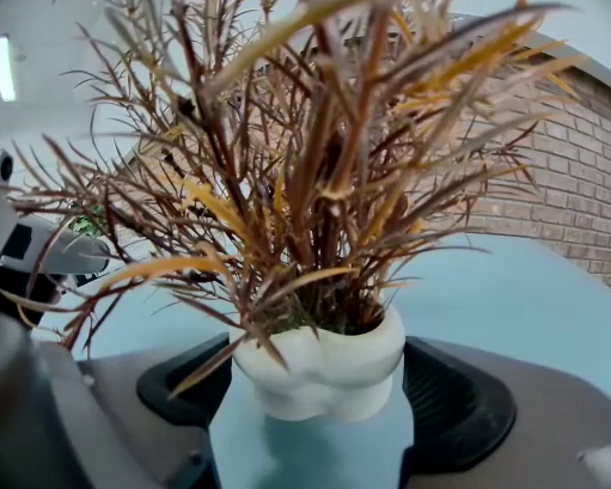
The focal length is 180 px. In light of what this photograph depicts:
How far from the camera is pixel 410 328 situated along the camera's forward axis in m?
0.155

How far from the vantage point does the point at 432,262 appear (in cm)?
28.4

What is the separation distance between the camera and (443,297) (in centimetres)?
19.0

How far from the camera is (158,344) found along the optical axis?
0.157 metres

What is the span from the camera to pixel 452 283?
211 mm

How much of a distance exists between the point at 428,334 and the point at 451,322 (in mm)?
36

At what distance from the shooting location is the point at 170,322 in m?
0.195

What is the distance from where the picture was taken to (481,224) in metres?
0.414

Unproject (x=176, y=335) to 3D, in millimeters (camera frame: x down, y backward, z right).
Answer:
(105, -173, -152)

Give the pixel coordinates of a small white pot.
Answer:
(318, 367)

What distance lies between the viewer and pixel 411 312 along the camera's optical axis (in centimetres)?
17.6

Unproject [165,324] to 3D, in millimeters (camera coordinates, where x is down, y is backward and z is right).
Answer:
(102, -190, -183)
